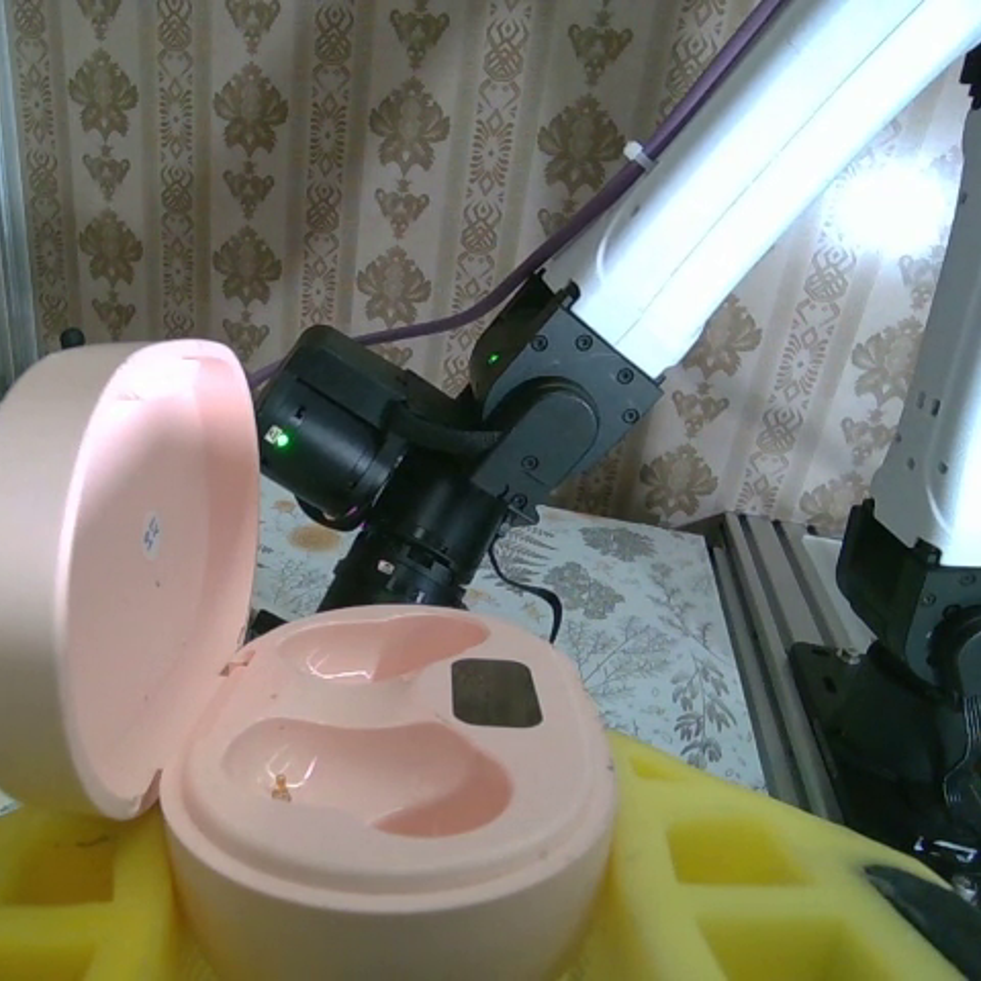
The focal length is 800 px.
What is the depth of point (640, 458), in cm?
72.5
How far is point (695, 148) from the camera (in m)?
0.292
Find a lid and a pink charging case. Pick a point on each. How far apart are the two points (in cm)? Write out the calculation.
Lid: pixel (105, 550), depth ≈ 6.6 cm
Pink charging case: pixel (383, 787), depth ≈ 6.9 cm
Gap in the image plane ≈ 3.1 cm
Depth gap = 6.9 − 6.6 = 0.3 cm
Distance = √(gap in the image plane² + depth gap²) = √(3.1² + 0.3²) = 3.1 cm
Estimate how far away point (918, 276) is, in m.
0.612
